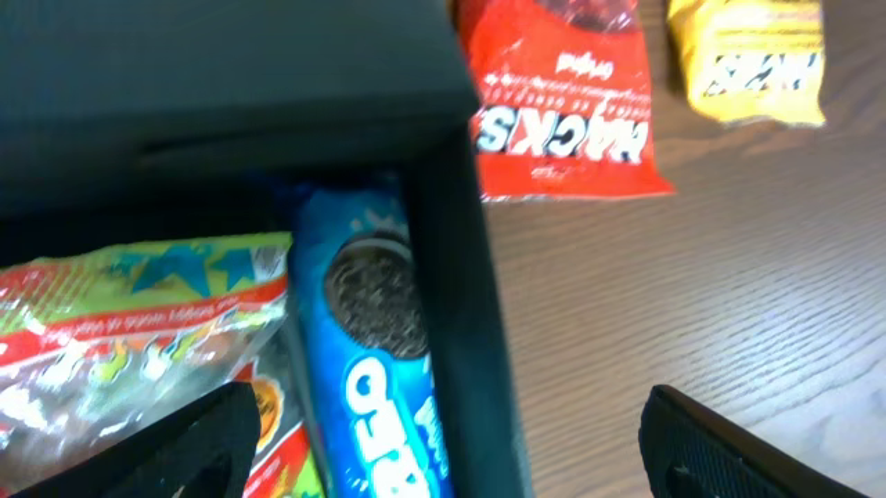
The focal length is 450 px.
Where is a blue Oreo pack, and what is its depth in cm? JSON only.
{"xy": [352, 271], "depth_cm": 14.3}
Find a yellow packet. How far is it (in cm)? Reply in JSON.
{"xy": [749, 40], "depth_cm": 23.2}
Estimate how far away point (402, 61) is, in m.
0.115
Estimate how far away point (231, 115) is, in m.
0.098
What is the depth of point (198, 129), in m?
0.096
